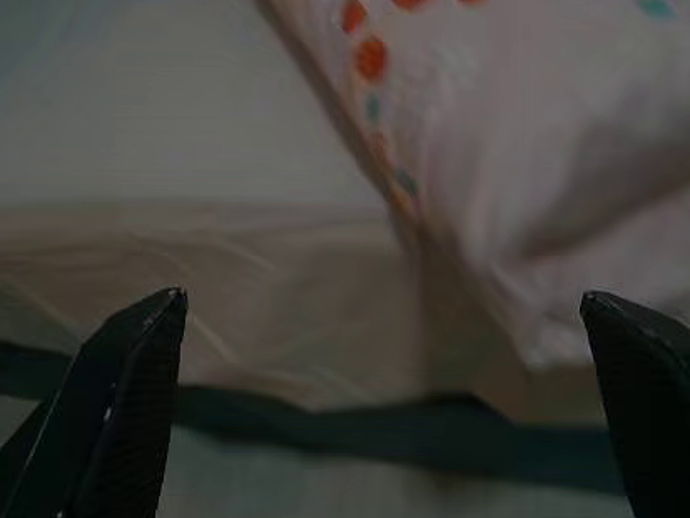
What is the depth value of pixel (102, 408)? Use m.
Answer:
0.079 m.
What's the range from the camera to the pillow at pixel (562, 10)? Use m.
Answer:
Somewhere near 0.404 m.
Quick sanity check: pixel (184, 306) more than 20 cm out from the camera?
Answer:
no
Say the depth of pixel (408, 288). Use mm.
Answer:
About 514 mm from the camera.
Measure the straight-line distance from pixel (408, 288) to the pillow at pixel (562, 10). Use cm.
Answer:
They're about 21.9 cm apart.
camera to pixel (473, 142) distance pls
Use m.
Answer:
Depth: 0.368 m.
